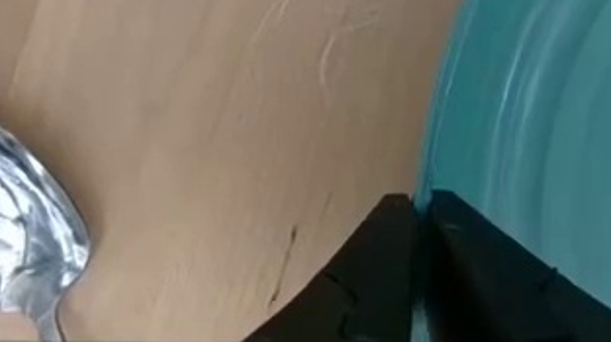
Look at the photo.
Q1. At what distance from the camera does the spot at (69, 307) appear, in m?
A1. roughly 0.161 m

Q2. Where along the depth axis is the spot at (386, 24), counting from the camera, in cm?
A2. roughly 15.1 cm

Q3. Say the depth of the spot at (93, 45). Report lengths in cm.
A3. roughly 14.8 cm

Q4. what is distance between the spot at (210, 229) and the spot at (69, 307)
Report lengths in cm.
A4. roughly 3.9 cm

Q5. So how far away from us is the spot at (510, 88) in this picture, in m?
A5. roughly 0.131 m

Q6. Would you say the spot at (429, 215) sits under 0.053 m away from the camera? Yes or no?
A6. no

